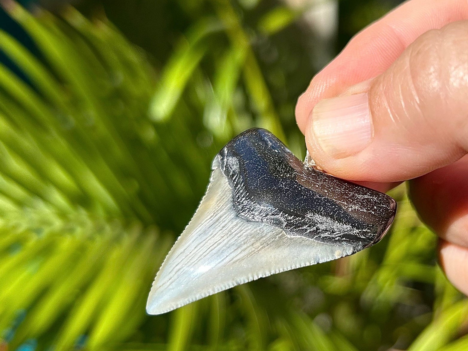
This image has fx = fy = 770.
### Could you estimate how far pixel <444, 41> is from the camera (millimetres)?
124

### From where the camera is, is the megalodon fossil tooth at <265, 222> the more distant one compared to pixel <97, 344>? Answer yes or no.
No.

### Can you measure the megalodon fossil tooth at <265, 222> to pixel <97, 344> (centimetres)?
7.0

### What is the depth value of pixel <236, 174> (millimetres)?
139

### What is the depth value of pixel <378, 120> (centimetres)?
13.4

